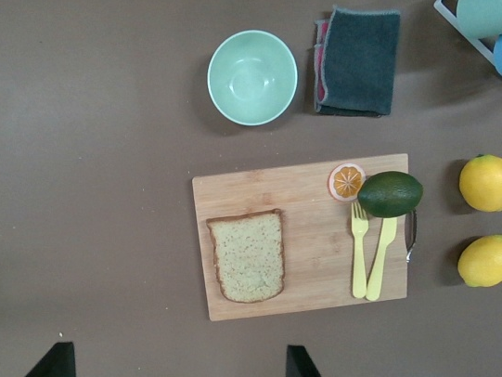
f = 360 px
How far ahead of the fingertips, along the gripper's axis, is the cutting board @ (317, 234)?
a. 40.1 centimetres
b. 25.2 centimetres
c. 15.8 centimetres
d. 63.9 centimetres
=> a
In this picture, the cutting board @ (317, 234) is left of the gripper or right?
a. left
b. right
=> b
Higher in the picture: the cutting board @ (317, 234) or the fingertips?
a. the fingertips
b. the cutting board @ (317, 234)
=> b
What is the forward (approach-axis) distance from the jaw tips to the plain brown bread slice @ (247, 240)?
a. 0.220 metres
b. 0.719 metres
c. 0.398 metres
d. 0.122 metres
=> c
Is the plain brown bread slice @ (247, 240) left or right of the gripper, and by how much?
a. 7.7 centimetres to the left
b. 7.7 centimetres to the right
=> b
